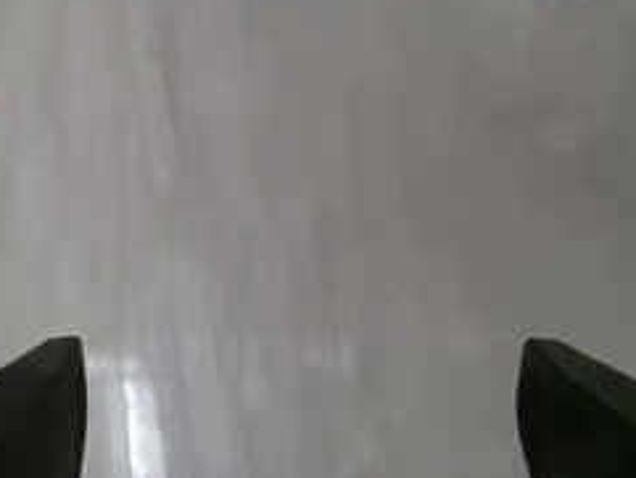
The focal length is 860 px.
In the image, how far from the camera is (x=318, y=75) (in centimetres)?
23.8

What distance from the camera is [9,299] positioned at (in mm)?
171

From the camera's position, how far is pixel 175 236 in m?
0.197

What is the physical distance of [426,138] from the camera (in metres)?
0.249

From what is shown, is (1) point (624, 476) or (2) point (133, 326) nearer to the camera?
(1) point (624, 476)

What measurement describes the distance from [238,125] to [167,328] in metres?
0.060

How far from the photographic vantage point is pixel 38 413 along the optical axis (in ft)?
0.266

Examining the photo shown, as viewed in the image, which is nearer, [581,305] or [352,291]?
[352,291]

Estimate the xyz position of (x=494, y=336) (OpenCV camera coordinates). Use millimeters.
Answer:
(46, 26, 232)

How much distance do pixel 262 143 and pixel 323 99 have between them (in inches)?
1.05

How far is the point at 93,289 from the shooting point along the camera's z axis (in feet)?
0.595

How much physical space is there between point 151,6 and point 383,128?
0.237 ft

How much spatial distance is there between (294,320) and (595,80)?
6.11 inches

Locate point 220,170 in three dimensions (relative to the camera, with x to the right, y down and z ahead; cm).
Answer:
(-2.5, -1.7, 21.0)

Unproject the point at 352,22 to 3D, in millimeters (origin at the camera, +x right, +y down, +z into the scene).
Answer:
(9, -64, 253)

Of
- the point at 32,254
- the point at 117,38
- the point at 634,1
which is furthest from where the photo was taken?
the point at 634,1

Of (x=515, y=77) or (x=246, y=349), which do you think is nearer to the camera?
(x=246, y=349)

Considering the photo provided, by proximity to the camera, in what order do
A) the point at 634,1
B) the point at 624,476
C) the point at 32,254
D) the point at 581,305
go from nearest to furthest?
the point at 624,476, the point at 32,254, the point at 581,305, the point at 634,1

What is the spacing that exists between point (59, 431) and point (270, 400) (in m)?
0.107

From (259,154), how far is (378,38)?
63 millimetres

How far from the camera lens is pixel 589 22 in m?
0.312

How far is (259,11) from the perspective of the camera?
23.7 cm

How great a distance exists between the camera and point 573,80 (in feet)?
0.961
